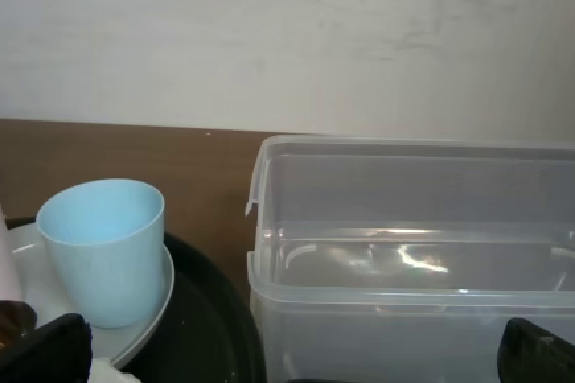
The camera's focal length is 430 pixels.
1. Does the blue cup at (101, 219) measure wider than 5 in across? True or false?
false
